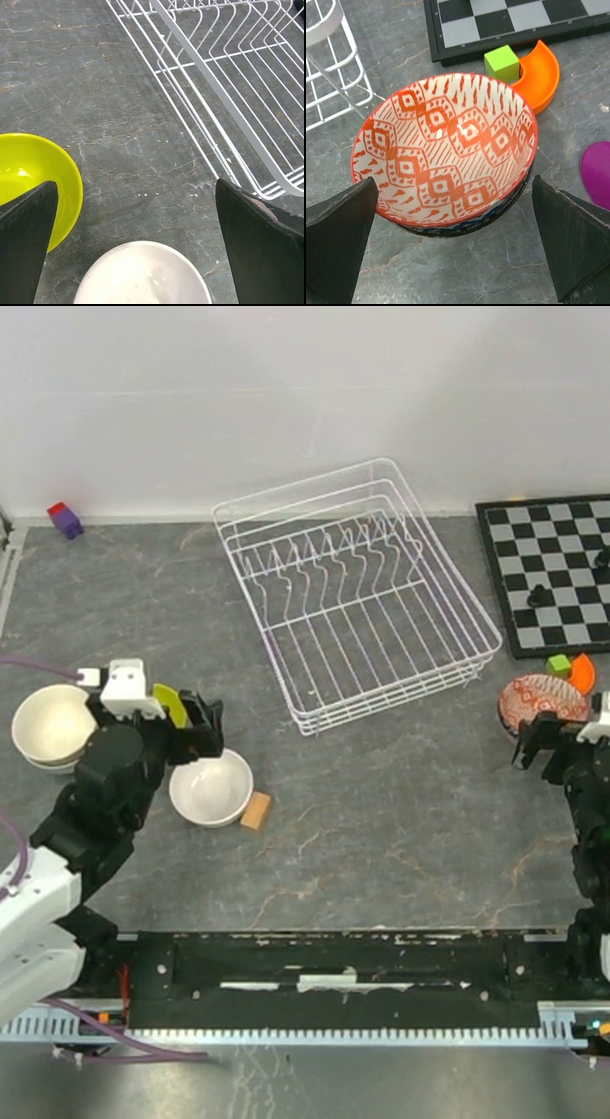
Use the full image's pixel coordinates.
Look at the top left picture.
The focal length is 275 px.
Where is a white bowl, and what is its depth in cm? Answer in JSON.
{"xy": [142, 275], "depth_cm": 25.1}
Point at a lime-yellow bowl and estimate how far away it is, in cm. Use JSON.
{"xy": [5, 180], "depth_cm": 26.3}
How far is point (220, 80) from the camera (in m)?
0.42
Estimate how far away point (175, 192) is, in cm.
31.3
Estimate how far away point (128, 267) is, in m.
0.24
